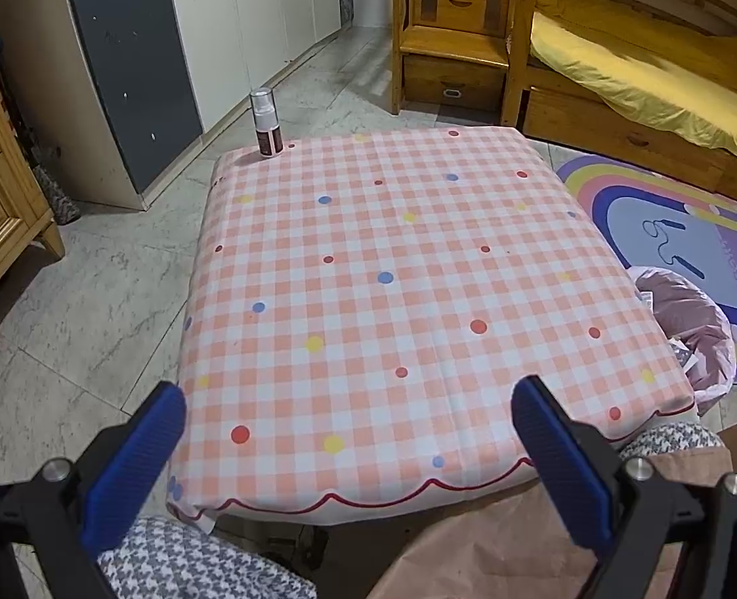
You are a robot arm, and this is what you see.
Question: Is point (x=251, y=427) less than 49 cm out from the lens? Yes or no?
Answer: yes

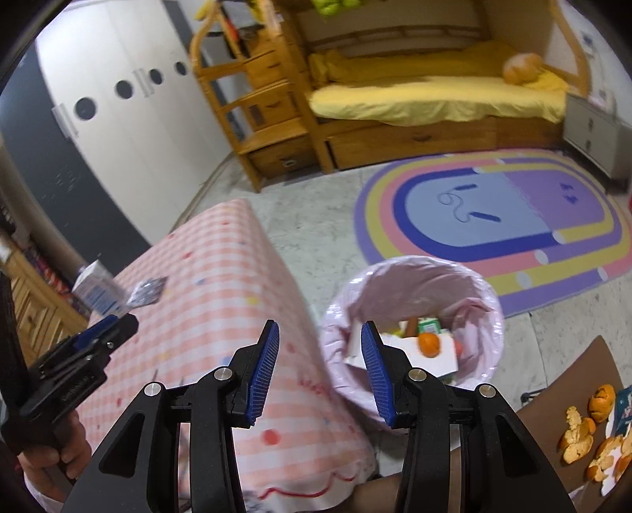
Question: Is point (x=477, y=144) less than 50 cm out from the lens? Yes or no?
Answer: no

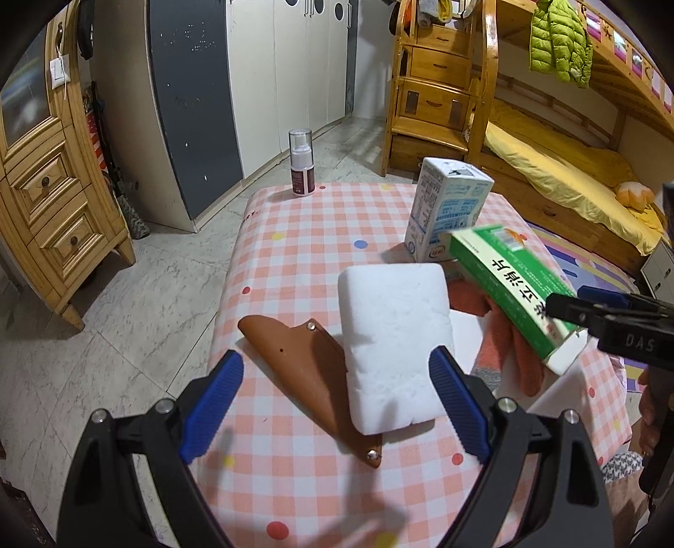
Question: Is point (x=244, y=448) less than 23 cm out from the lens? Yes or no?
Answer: yes

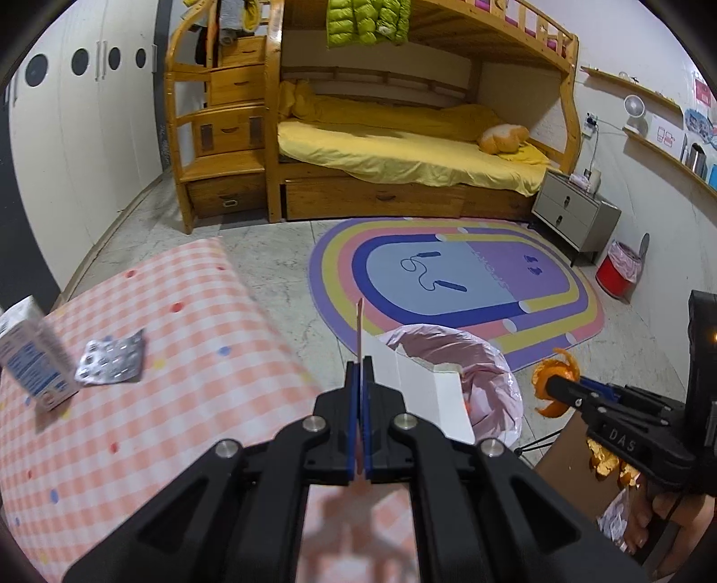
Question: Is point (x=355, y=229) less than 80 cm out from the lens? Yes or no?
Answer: no

